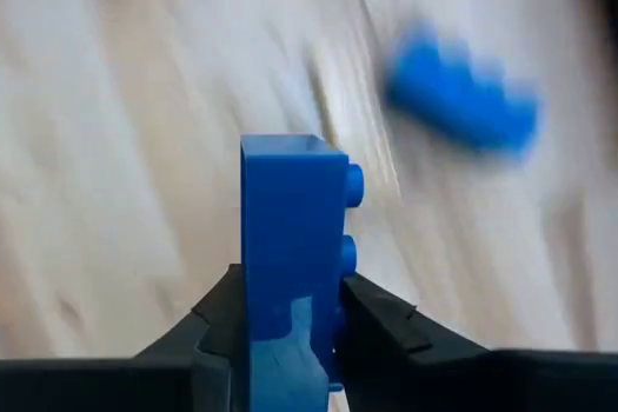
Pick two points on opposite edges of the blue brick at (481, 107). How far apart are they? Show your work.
Real size: about 6.3 cm
Opposite edges: (397, 57), (531, 136)
Size in the image = sqrt((531 - 397)^2 + (136 - 57)^2) = 156 px
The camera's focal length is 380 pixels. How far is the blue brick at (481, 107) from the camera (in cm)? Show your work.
Depth = focal length * real size / size in the image = 380 * 6.3 / 156 = 15.3 cm
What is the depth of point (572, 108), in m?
0.181
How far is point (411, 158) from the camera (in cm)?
19.1
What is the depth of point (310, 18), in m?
0.189
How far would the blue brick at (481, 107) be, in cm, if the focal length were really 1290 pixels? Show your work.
Depth = focal length * real size / size in the image = 1290 * 6.3 / 156 = 52.1 cm
